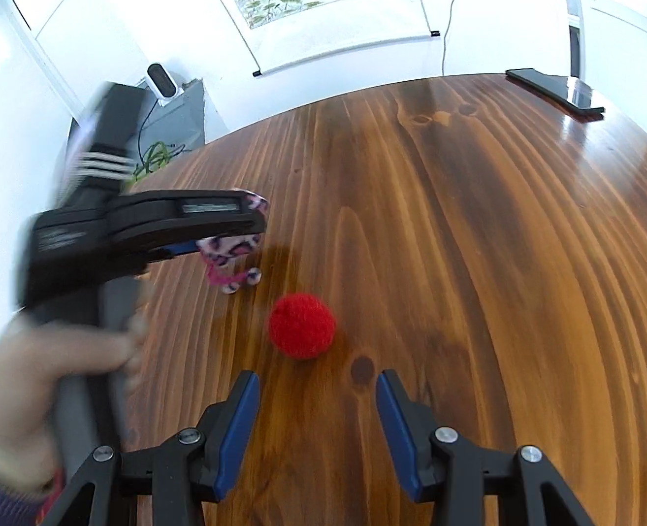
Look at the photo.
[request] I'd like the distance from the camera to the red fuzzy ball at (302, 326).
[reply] It's 17.0 cm away.
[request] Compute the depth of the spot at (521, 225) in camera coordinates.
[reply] 19.5 cm from the camera.
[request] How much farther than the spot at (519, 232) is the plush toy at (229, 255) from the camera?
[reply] Looks like 4.0 cm.
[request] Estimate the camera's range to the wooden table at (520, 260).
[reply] Its depth is about 18.0 cm.
